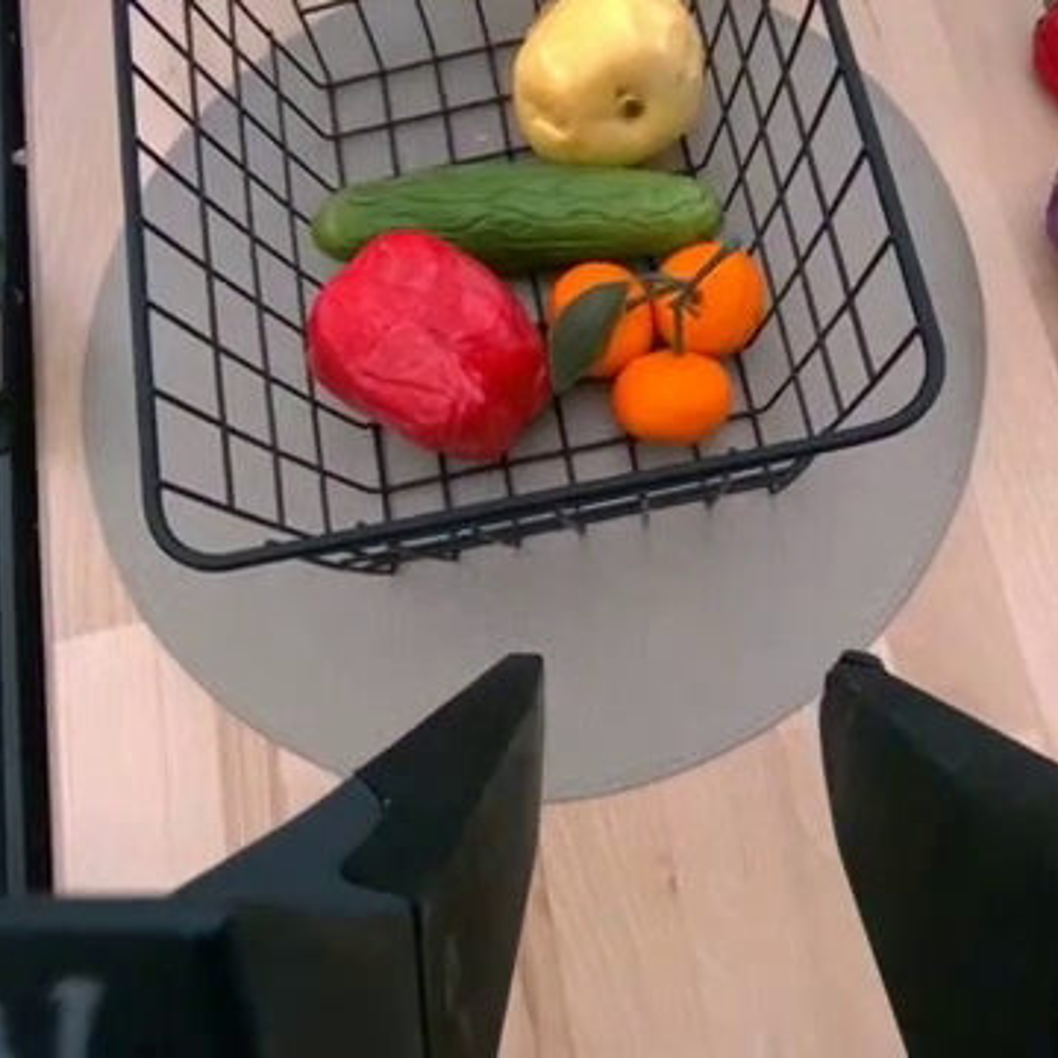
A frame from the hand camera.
[request] For moving the green cucumber at (533, 216) to the yellow pear-shaped fruit at (612, 57), state the direction in the image: up or down.
[reply] up
[request] Does the red pepper at (430, 362) have a width above 0.15 metres?
[reply] no
[request] Answer right or left: where is the red pepper at (430, 362) relative to the yellow pear-shaped fruit at (612, 57) in the photo?
[reply] left
[request] How far should the red pepper at (430, 362) move left/right, up/down and forward/back, in the camera's frame, to reach where the green cucumber at (533, 216) is? (in m)
[reply] 0.032 metres to the right, 0.063 metres up and 0.040 metres forward
